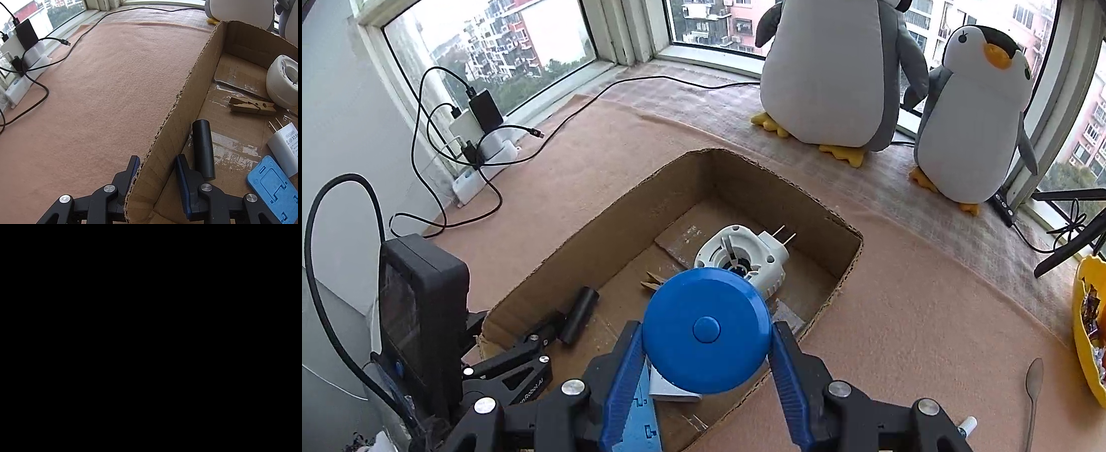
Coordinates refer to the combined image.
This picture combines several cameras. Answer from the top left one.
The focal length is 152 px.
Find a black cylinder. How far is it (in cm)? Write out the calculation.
Position in the image: (203, 149)
Edges: (193, 151), (213, 149)
Apparent size = √((213 − 193)² + (151 − 149)²) = 20 px
Physical size ≈ 1.6 cm
Distance from the camera = focal length × physical size / apparent size = 152 × 1.6 / 20 = 12.2 cm
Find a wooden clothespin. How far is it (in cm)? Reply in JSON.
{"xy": [251, 107], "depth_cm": 14.2}
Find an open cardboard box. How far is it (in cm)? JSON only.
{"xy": [186, 94], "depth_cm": 10.6}
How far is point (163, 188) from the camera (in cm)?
11.7
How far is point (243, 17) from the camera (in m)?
0.240
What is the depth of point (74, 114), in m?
0.172
